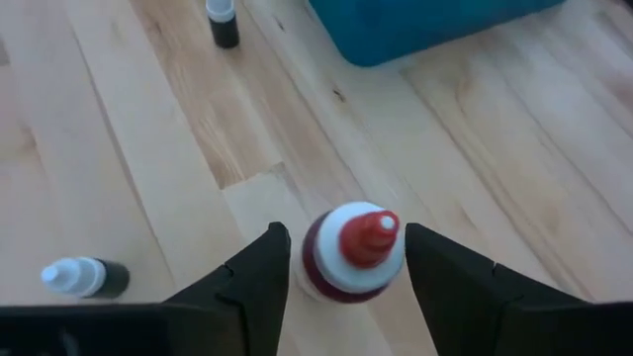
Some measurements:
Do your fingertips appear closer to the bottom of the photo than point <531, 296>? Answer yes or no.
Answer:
no
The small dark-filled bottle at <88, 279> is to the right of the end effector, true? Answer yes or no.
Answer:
no
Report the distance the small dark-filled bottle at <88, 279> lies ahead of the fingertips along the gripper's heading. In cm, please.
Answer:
2.1
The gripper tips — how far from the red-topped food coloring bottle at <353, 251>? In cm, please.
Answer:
2.1
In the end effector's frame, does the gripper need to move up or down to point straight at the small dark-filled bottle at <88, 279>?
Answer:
down
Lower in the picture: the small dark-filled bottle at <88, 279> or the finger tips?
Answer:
the small dark-filled bottle at <88, 279>
